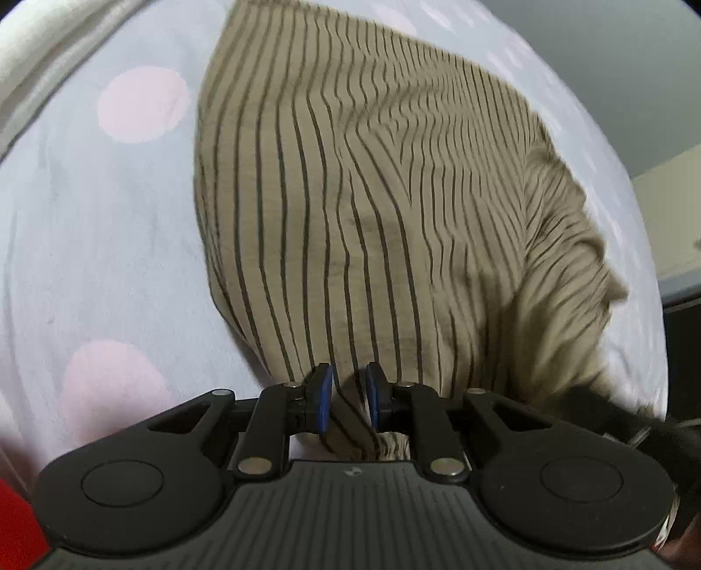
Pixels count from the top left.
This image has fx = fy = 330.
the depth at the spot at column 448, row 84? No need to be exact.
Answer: 0.31 m
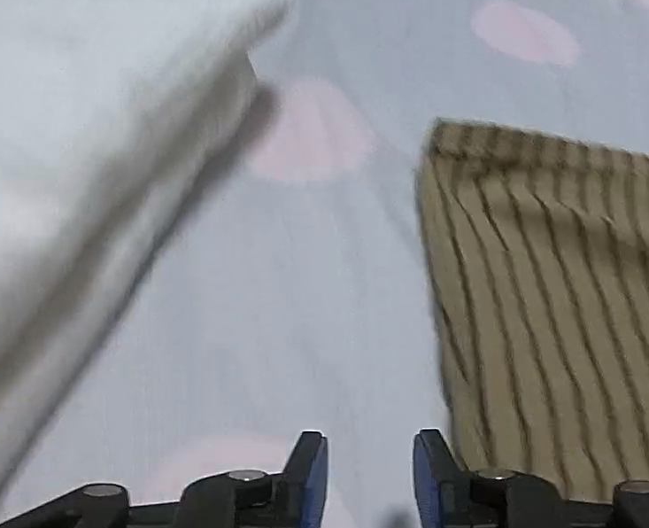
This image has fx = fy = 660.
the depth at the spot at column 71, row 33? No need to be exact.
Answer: 0.23 m
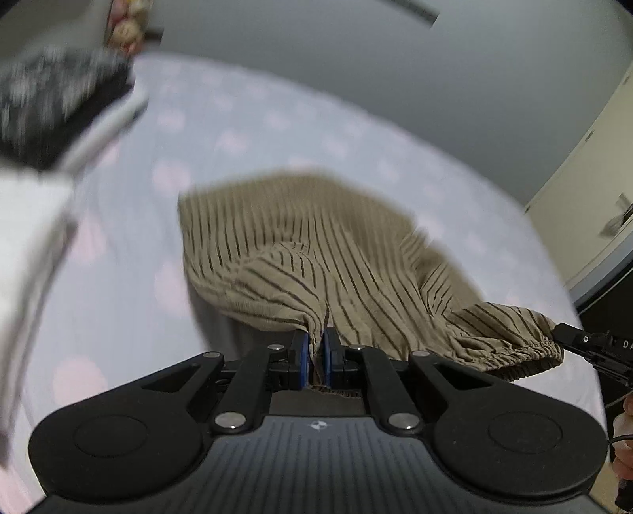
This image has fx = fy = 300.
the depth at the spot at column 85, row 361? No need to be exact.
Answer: 0.21 m
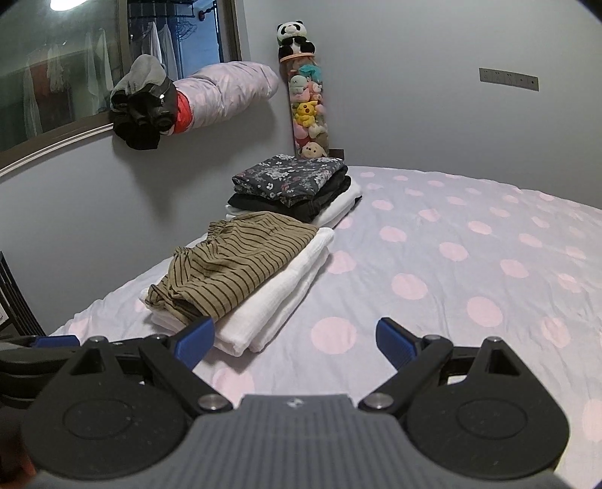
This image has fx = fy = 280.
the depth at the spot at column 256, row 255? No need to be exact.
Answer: 0.44 m
